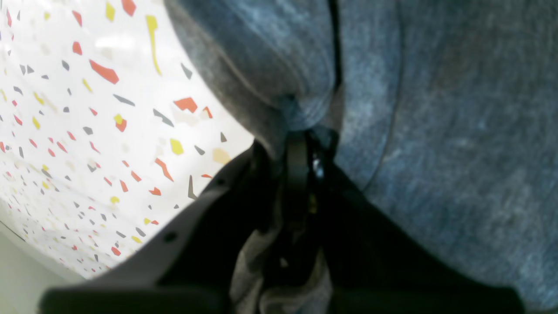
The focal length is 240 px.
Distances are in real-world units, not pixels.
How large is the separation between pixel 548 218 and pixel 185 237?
0.481ft

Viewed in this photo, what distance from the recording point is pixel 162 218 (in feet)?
0.71

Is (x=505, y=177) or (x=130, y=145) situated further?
(x=130, y=145)

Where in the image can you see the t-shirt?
[436,109]

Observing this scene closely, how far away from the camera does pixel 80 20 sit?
13.4 centimetres

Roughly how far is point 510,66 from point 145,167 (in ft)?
0.71

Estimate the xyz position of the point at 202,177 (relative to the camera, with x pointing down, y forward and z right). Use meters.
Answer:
(0.013, 0.167, -0.057)

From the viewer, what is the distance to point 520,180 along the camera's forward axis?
0.10 meters

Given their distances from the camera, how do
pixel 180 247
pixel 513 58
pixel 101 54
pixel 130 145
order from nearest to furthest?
pixel 180 247 < pixel 513 58 < pixel 101 54 < pixel 130 145

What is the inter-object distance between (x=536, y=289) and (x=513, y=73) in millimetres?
106

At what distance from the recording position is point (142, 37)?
12.8cm

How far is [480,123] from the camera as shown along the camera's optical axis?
9.2 cm

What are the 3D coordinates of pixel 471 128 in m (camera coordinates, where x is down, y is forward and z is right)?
(-0.012, 0.093, 0.075)

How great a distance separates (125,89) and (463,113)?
18.3cm

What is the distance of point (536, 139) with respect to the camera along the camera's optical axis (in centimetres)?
8.9

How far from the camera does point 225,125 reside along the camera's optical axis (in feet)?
0.45

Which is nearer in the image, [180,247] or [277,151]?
[180,247]

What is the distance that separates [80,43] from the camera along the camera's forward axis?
0.472 feet
